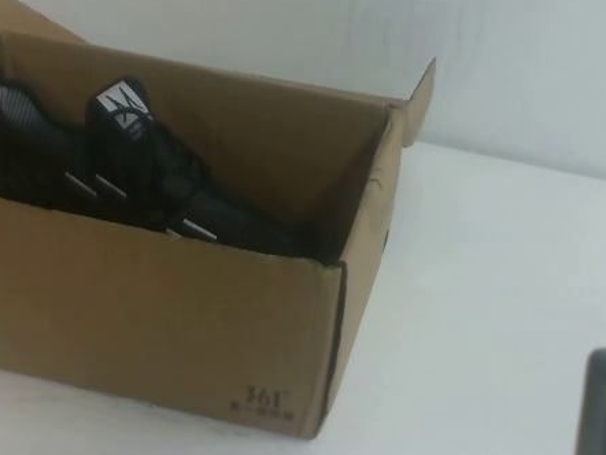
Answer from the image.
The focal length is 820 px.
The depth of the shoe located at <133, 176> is 56.2 cm.
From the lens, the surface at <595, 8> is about 72.7 cm away.
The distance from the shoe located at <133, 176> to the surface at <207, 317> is 16.0 cm.
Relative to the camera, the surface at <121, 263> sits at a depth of 43.3 cm.
